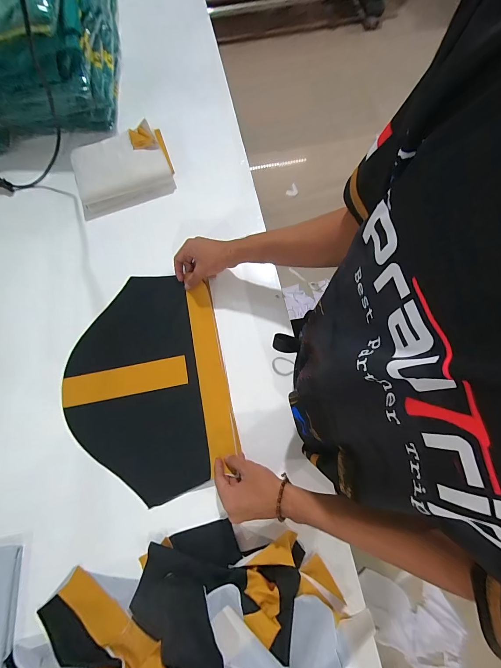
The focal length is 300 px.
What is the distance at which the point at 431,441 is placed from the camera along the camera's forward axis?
0.207 meters

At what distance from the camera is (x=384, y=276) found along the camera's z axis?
0.786ft

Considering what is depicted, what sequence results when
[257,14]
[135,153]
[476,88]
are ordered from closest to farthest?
[476,88]
[135,153]
[257,14]

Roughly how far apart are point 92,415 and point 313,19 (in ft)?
8.733

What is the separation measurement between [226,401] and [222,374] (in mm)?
52

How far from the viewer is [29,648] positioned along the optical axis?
0.420 metres

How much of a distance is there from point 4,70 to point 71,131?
0.483 ft

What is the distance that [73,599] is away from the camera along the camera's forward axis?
0.457 m

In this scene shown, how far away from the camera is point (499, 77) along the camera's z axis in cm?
16.3

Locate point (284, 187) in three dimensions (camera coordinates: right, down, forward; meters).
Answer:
(0.194, -0.839, 1.714)

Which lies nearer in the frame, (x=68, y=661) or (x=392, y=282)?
(x=392, y=282)

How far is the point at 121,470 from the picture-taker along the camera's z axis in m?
0.511

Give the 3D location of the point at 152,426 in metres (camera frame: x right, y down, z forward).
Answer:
(-0.174, 0.164, 0.533)

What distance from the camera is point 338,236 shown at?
43.9cm

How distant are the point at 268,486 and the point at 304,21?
266.9 centimetres

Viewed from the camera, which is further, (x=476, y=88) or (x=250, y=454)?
(x=250, y=454)

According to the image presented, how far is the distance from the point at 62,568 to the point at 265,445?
14.54 inches

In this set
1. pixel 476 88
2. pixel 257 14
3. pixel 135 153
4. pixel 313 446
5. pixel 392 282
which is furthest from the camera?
pixel 257 14

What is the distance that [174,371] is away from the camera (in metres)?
0.562

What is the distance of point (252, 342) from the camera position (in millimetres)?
580

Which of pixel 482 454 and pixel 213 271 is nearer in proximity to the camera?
pixel 482 454

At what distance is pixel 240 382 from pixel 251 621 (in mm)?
338

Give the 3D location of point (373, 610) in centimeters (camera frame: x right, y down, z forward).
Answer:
(45.9, 102.7, 111.4)
